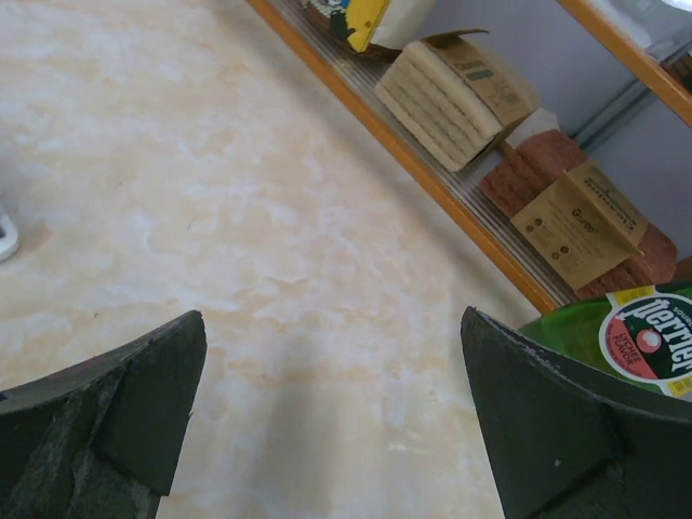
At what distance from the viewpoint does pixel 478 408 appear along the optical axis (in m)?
0.133

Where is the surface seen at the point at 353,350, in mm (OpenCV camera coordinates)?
(4, 54, 260)

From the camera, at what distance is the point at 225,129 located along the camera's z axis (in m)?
0.312

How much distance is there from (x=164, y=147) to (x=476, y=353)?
0.243 metres

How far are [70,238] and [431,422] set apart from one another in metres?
0.231

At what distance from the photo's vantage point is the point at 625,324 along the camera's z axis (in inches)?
7.75

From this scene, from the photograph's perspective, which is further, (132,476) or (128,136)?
(128,136)

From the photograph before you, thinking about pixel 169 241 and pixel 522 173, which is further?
pixel 522 173

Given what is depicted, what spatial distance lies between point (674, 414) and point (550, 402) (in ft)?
0.079

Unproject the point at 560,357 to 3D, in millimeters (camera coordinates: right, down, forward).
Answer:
(53, 23, 103)

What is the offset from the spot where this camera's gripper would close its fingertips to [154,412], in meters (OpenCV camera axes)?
(-0.044, 0.017, -0.044)

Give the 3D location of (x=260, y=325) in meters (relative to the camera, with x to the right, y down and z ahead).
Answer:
(-0.049, 0.036, 0.244)

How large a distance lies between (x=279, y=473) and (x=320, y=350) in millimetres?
70

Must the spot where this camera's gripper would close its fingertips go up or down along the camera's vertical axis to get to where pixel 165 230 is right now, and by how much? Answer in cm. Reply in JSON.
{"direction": "up", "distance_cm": 3.9}

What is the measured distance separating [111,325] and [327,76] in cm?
23.3

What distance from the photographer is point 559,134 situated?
0.376 metres

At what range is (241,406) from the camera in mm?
218

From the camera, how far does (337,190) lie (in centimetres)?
32.7

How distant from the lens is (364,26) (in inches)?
14.38

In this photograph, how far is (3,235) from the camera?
20.4 centimetres

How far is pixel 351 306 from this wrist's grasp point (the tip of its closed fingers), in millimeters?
129

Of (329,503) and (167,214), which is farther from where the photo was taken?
(167,214)

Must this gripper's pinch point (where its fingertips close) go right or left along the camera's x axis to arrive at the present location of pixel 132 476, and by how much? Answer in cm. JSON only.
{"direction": "left", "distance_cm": 4.5}

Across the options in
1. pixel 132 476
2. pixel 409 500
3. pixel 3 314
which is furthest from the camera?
pixel 409 500

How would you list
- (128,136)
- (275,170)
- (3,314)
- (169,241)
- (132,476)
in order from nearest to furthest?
(132,476)
(3,314)
(169,241)
(128,136)
(275,170)

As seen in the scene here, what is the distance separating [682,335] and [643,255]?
14.9 centimetres

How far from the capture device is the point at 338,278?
11.19 inches
